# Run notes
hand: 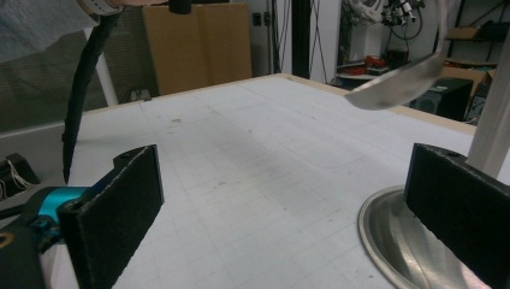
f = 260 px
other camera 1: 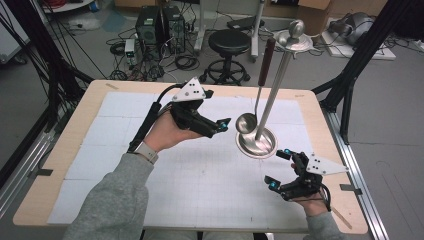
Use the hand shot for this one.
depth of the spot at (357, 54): 3300 millimeters
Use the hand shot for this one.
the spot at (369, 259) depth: 197 millimeters
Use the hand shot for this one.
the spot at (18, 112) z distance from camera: 2207 millimeters
